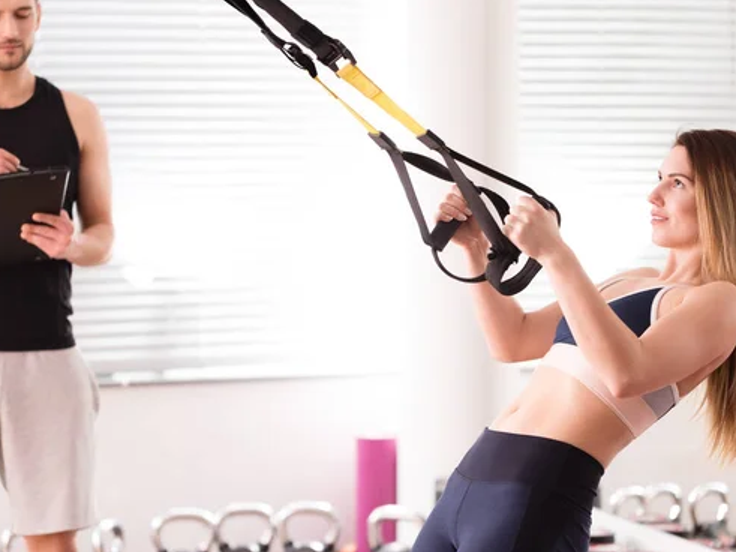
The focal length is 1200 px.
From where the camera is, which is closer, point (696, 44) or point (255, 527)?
point (696, 44)

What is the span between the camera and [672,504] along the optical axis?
3.03 meters

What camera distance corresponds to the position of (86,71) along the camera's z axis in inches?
160

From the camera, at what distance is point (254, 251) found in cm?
420

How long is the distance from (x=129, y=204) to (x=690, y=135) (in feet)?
8.06

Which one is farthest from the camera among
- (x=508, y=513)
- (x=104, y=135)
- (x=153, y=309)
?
(x=153, y=309)

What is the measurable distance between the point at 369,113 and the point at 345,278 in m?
0.60

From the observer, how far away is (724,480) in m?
2.84

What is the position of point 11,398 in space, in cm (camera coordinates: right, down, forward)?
(-76, 26, 254)

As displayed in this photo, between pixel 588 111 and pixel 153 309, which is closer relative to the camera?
pixel 588 111

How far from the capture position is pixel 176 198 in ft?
13.6

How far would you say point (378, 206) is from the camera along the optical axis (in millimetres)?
4305

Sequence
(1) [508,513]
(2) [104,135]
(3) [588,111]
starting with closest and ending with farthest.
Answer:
(1) [508,513] → (2) [104,135] → (3) [588,111]

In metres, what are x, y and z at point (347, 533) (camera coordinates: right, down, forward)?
(-0.07, 0.91, 4.26)

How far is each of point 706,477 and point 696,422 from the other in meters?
0.13

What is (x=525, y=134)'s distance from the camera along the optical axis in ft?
11.6

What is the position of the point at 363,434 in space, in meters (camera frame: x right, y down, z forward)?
(-0.02, 0.56, 4.26)

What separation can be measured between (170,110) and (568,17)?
4.83 feet

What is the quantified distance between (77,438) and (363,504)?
1.62 metres

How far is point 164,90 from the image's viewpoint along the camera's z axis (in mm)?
4122

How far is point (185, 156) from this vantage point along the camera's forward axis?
4148 millimetres

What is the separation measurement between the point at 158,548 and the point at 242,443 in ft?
2.34
